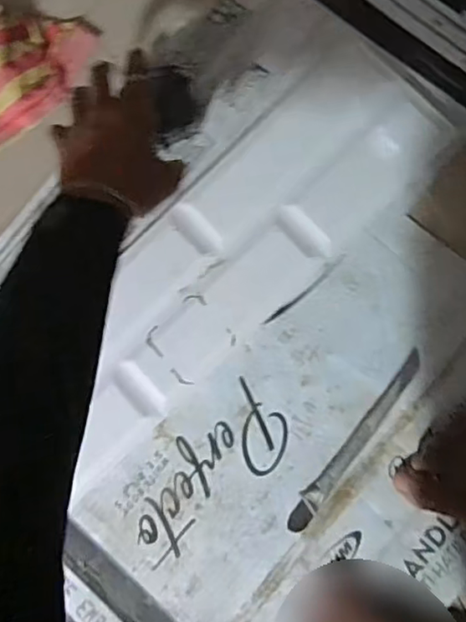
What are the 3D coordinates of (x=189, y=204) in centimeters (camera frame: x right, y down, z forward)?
(-4.4, -11.4, 57.6)

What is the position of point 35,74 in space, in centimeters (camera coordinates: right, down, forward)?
(-20.7, -25.1, 56.1)

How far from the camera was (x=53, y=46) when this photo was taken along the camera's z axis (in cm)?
56.3

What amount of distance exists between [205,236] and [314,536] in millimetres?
299

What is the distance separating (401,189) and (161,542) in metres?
0.41

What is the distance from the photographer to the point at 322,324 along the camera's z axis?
0.59m

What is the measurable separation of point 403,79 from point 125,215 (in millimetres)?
339

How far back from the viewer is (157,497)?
606 mm

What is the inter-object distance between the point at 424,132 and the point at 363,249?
12.9 centimetres

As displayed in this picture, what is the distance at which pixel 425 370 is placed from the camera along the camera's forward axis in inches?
22.97

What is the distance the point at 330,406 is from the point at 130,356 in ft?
0.66

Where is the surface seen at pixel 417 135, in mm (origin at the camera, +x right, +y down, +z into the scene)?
(181, -177, 554)

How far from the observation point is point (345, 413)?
590 millimetres

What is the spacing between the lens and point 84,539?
607 mm

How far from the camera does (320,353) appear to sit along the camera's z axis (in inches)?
23.17

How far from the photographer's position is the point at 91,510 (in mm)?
605

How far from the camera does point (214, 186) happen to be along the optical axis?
1.880ft

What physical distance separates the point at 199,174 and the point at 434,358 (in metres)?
0.29
